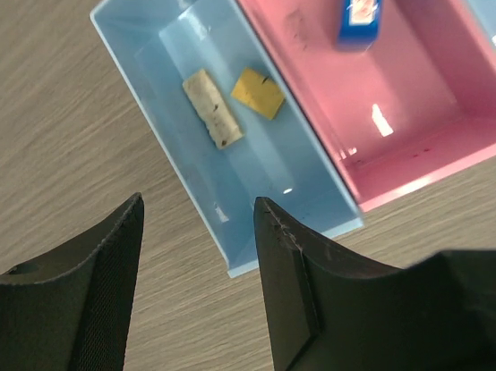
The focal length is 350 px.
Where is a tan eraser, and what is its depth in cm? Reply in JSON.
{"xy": [258, 93], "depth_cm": 23.3}
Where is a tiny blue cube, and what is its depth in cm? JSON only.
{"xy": [360, 1], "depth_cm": 16.4}
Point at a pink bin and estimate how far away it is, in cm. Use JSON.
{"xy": [299, 22], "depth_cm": 22.5}
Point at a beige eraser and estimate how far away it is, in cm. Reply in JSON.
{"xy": [212, 108], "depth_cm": 24.9}
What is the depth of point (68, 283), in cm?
6.2
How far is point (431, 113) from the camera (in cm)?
20.7
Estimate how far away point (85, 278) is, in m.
0.071
